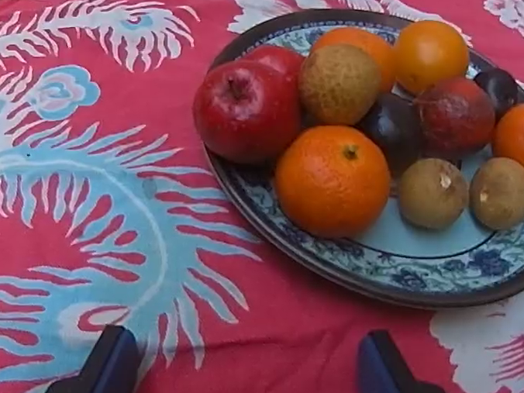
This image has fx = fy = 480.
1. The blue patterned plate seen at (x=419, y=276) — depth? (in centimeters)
13.8cm
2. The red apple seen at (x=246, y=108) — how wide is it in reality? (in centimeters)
3.1cm
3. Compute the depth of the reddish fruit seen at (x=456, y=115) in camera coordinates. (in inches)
6.0in
